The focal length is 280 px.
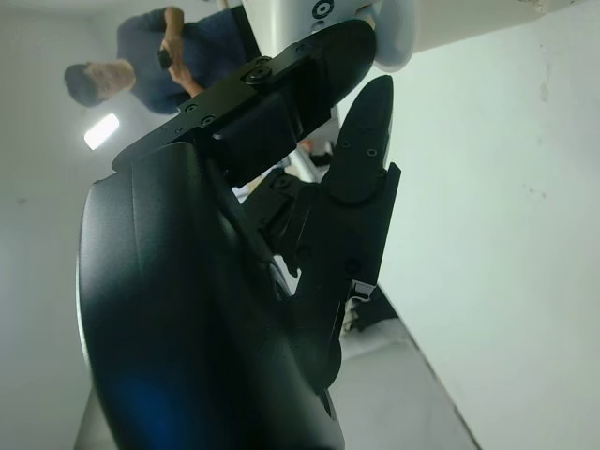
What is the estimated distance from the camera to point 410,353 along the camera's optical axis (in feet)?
5.09

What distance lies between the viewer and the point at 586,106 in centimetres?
15.3

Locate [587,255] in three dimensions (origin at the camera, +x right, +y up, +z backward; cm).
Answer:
(20.2, -2.6, -18.6)

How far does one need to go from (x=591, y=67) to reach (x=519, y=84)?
4.4 centimetres

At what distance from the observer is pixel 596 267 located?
182 mm

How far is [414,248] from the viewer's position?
43.9cm

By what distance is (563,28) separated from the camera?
148 mm

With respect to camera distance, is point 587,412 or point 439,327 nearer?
point 587,412

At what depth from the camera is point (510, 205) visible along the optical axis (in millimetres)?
232

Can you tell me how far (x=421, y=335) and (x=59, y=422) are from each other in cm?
264.2

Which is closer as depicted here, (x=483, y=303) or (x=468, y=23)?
(x=468, y=23)

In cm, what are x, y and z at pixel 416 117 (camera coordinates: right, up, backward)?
(13.6, 11.0, -30.6)

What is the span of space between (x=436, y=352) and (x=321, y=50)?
0.59 meters

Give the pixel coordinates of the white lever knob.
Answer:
(394, 39)

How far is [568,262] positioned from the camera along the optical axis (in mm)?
201

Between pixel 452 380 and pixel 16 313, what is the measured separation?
257.6 cm

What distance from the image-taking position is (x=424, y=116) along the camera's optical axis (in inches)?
11.53

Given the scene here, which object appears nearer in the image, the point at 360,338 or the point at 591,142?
the point at 591,142
